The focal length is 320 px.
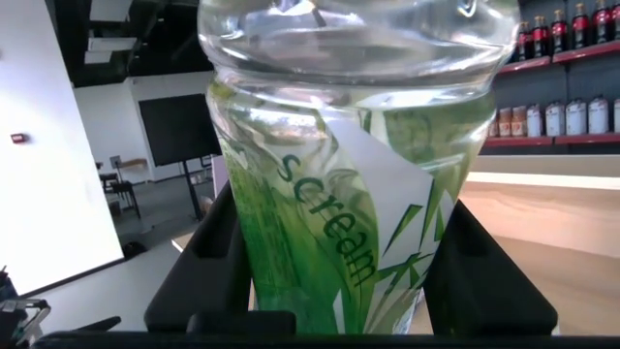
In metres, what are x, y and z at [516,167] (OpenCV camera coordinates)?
(0.370, -0.015, 0.566)

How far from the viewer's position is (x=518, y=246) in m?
0.602

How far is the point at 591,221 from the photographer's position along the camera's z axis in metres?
0.528

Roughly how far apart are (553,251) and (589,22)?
5.427 feet

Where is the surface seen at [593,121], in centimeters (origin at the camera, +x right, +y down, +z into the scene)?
(149.2, -28.5, 166.5)

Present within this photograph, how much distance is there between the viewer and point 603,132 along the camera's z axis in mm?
1640

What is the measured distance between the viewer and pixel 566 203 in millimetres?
547

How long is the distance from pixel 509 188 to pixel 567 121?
5.119 ft

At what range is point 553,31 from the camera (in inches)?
65.60

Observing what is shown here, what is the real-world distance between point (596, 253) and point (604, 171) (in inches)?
5.88

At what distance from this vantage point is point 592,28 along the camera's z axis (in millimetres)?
1570

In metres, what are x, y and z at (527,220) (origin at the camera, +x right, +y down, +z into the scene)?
(0.420, 0.087, 0.611)

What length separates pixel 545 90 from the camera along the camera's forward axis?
1.928 m

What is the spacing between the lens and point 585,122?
169.9cm

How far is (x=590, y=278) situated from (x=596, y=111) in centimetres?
165.4

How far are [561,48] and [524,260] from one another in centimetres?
167.1

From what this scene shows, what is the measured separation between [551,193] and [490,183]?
10.4 centimetres

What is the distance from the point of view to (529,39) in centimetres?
174.4
